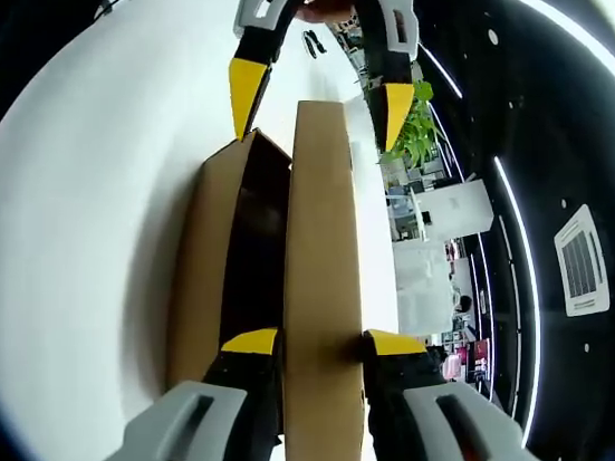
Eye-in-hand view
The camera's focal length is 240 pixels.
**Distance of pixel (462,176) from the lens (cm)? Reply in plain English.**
In camera coordinates, pixel (462,176) has a depth of 429.8 cm.

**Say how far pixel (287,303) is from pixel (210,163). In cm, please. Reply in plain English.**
From pixel (287,303) to pixel (210,163) it is 20.2 cm.

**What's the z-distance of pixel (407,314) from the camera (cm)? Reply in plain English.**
From the lens, pixel (407,314) is about 103.2 cm away.

